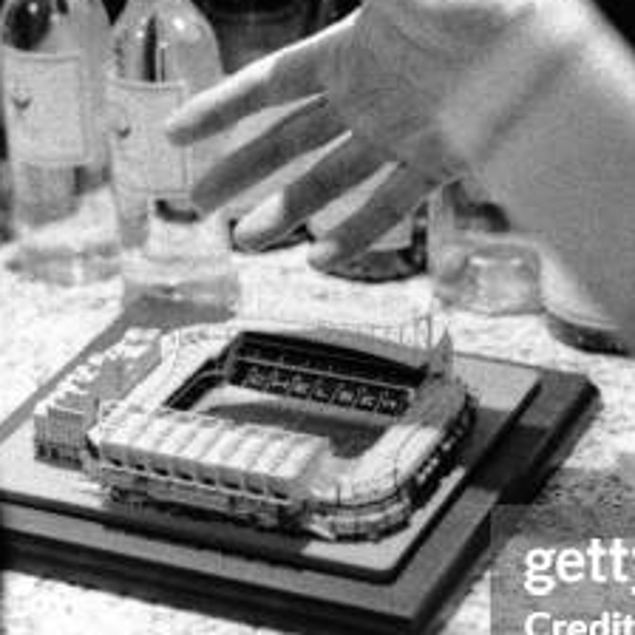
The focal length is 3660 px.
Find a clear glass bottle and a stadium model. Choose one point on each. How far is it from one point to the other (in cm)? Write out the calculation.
Clear glass bottle: pixel (143, 109), depth: about 227.1 cm
Stadium model: pixel (267, 420), depth: about 207.2 cm
Offset across the image: about 20.9 cm
Depth offset = 227.1 - 207.2 = 19.9 cm
Straight-line distance = sqrt(offset across the image^2 + depth offset^2) = sqrt(20.9^2 + 19.9^2) = 28.9 cm
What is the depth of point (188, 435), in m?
2.017
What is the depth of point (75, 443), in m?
2.062
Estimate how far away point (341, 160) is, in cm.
211.0
